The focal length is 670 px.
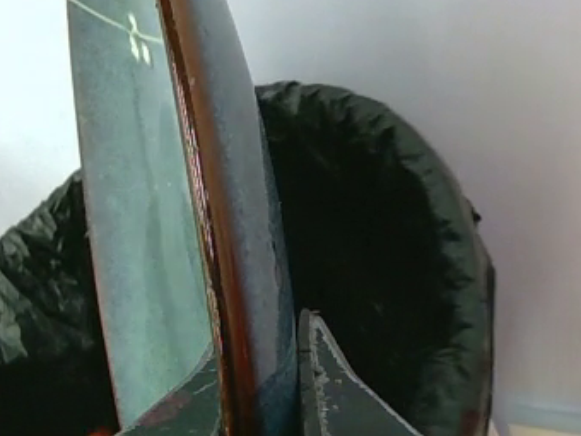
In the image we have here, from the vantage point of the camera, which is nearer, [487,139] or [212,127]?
[212,127]

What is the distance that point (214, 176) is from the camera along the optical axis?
95mm

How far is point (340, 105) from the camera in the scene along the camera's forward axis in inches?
10.85

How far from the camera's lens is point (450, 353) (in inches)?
7.60

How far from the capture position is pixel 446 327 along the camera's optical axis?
7.87 inches

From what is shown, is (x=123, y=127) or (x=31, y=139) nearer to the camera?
(x=123, y=127)

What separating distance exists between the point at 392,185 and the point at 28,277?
0.185 meters

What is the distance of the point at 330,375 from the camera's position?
4.18 inches

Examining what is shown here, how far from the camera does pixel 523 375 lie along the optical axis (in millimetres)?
440

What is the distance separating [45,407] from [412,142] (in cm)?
21.5

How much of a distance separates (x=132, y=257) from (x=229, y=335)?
15.2cm

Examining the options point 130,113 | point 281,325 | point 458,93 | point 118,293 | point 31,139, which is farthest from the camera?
point 31,139

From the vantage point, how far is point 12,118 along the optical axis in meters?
0.418

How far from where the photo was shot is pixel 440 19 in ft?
0.850

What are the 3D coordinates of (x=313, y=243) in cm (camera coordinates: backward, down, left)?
(-35.3, 1.4, -1.2)

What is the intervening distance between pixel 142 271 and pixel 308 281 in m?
0.153

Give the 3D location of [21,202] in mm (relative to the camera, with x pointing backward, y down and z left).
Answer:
(-508, -11, 204)

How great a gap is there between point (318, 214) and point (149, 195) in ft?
0.454

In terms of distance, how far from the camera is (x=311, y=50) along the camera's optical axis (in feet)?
0.963

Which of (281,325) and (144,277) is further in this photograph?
(144,277)

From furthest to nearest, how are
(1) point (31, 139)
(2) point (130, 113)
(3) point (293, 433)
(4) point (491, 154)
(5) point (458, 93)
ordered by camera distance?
(1) point (31, 139)
(4) point (491, 154)
(5) point (458, 93)
(2) point (130, 113)
(3) point (293, 433)

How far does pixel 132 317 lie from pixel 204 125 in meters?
0.159

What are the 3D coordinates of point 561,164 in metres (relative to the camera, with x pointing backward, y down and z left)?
(-0.294, -0.023, -0.119)
